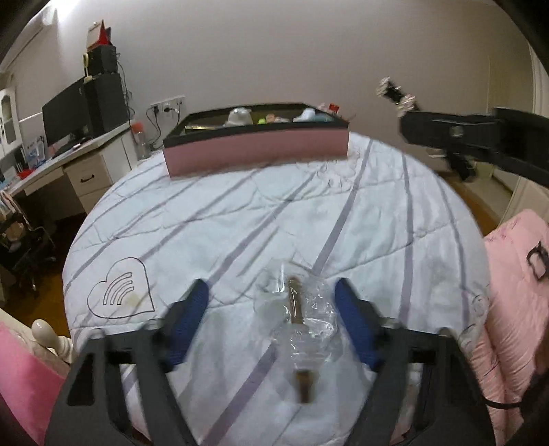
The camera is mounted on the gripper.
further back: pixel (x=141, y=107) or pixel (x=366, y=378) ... Pixel (x=141, y=107)
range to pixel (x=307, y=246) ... 6.3 inches
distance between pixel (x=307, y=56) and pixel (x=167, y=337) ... 61.0 inches
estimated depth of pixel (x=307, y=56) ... 41.4 inches
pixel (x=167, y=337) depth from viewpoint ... 2.5 inches
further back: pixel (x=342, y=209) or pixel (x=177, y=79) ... Pixel (x=177, y=79)
